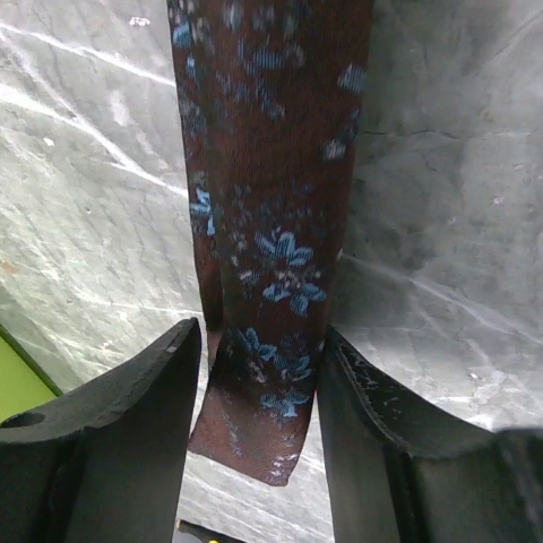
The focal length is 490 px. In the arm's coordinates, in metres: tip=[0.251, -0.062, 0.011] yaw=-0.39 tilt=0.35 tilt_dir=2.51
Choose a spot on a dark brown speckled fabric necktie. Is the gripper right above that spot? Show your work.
Dark brown speckled fabric necktie: pixel (270, 55)
Going straight down, the gripper lands at: (258, 331)
Gap right in the image ≈ 0.009 m
Gap up in the image ≈ 0.088 m
Image right, in the arm's axes = (cos(yaw), sin(yaw)) = (cos(-0.39), sin(-0.39)) = (0.925, -0.380)
Image up, in the arm's axes = (-sin(yaw), cos(yaw)) = (0.380, 0.925)
Move = gap right · image right + gap up · image up = 0.009 · (0.925, -0.380) + 0.088 · (0.380, 0.925) = (0.042, 0.078) m
New position = tip + move = (0.251, -0.062) + (0.042, 0.078) = (0.293, 0.016) m
Length of the move = √(0.042² + 0.078²) = 0.089 m
Lined up (within 0.02 m)? 0.089 ≥ 0.02, so no
